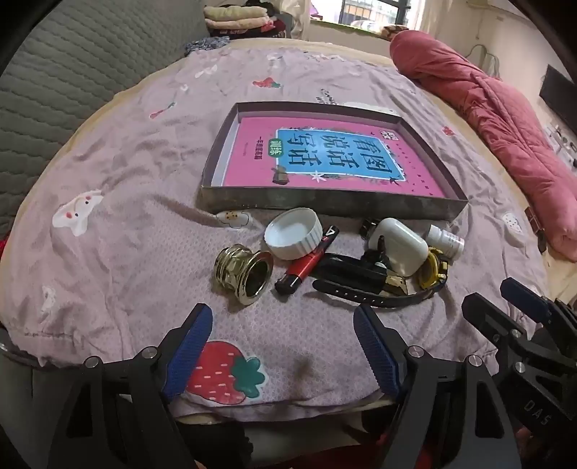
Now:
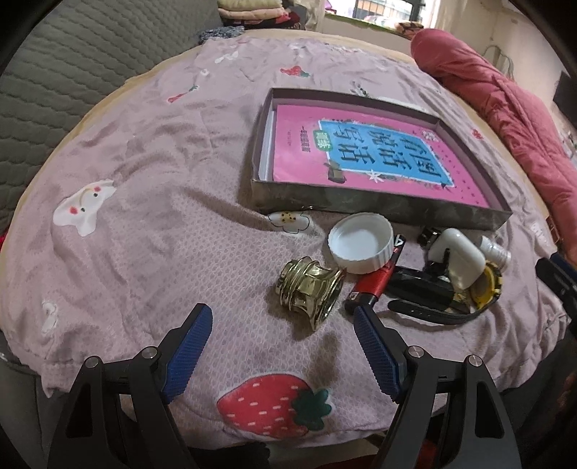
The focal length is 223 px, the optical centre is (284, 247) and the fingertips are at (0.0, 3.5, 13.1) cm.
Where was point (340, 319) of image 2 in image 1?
[270, 298]
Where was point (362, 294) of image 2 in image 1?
[289, 276]
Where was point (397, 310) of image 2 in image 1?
[325, 291]
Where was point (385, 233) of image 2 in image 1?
[312, 224]
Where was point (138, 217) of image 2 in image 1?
[119, 220]
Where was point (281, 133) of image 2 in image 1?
[240, 144]
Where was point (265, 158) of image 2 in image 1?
[222, 167]
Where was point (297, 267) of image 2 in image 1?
[227, 251]
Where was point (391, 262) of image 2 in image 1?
[318, 249]
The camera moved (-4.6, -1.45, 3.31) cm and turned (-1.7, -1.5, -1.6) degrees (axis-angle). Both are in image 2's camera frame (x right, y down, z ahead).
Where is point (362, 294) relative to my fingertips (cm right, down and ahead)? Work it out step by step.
Match in image 1: (289, 276)
Lens distortion: too large to triangulate
Depth by eye ≈ 14.3 cm
Right of the camera ≈ 5.3 cm
Down from the camera ≈ 3.2 cm
From the fingertips = (right, down, depth) - fingertips = (5.3, 3.2, 14.3) - (0.0, 3.5, 13.1) = (5.3, -0.3, 1.2) cm
Between the fingers? no
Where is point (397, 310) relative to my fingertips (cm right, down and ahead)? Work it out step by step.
Match in image 1: (325, 291)
Lens distortion: too large to triangulate
Depth by eye ≈ 14.0 cm
Right of the camera ≈ 8.0 cm
Down from the camera ≈ 4.5 cm
From the fingertips = (right, down, depth) - fingertips = (8.0, 4.5, 14.0) - (0.0, 3.5, 13.1) = (8.0, 1.0, 0.9) cm
Between the fingers? no
